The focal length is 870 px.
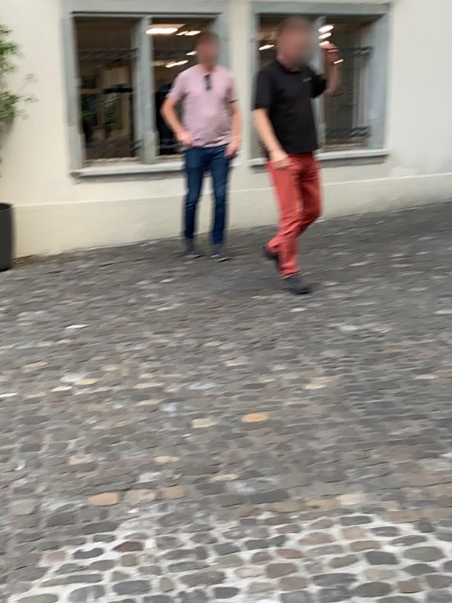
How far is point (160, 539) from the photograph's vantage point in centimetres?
294

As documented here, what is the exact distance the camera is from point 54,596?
261 cm

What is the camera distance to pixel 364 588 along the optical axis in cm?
261

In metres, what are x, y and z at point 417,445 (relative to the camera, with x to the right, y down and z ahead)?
(0.79, 0.60, 3.63)

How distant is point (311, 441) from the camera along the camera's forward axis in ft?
12.2

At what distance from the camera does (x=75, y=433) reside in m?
3.89

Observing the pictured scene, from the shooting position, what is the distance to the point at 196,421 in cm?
399

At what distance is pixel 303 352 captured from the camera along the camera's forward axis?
16.0ft

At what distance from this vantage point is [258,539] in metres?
2.93

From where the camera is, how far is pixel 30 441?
3.81 meters
